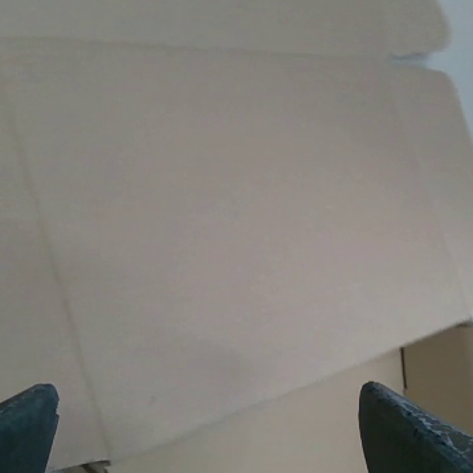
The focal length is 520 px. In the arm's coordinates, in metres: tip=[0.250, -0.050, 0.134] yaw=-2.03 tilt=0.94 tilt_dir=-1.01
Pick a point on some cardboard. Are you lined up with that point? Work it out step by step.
Cardboard: at (180, 235)
Spot straight below the gripper: (109, 360)
Error right in the image ≈ 0.042 m
Error up in the image ≈ 0.052 m
Image right, in the arm's axes = (cos(yaw), sin(yaw)) = (cos(-2.03), sin(-2.03)) = (-0.443, -0.896)
Image up, in the arm's axes = (-sin(yaw), cos(yaw)) = (0.896, -0.443)
Move = error right × image right + error up × image up = 0.042 × (-0.443, -0.896) + 0.052 × (0.896, -0.443) = (0.028, -0.061) m
Target = tip + move = (0.250, -0.050) + (0.028, -0.061) = (0.278, -0.111) m
Length of the move = √(0.028² + (-0.061)²) = 0.067 m
Lined up (within 0.02 m)? 0.067 ≥ 0.02, so no
